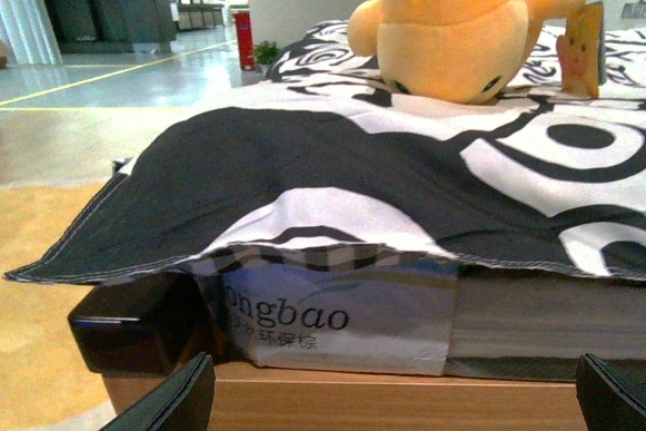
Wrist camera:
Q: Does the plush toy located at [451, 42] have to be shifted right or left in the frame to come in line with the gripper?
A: left
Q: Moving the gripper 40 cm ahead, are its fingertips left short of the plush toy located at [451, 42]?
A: no
